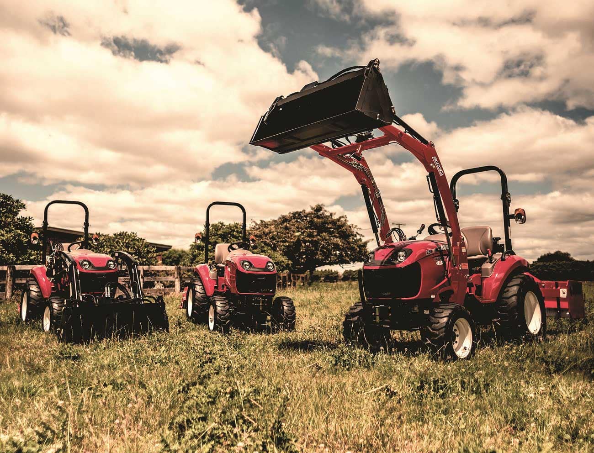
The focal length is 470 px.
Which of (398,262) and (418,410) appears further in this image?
(398,262)

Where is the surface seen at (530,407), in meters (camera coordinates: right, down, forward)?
(1.90, 1.48, 3.81)

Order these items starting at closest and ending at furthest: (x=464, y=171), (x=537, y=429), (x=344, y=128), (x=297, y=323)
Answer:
(x=537, y=429)
(x=344, y=128)
(x=464, y=171)
(x=297, y=323)

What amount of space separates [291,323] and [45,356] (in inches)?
155

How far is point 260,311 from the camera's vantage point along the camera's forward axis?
8375 mm

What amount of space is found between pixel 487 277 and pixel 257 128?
12.9ft

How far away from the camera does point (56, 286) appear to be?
8.70 metres

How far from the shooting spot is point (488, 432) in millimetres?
3316

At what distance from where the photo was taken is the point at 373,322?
602 cm

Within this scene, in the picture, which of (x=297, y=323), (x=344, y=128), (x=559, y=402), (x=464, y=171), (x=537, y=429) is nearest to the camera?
(x=537, y=429)

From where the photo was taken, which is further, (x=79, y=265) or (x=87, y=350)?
(x=79, y=265)

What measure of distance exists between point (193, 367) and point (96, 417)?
150cm

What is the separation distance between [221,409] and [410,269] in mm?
3162

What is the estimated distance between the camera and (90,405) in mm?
3715

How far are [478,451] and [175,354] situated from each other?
374 cm

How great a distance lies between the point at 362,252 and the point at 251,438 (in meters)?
31.7

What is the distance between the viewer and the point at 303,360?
541cm

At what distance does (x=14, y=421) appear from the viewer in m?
3.39

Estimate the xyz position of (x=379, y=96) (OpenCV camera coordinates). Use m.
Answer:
(0.91, -1.42, 5.13)

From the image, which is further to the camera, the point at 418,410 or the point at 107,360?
the point at 107,360

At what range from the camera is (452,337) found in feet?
18.3

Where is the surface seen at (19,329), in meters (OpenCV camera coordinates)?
(-4.74, 1.77, 8.00)

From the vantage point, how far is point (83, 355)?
5762mm
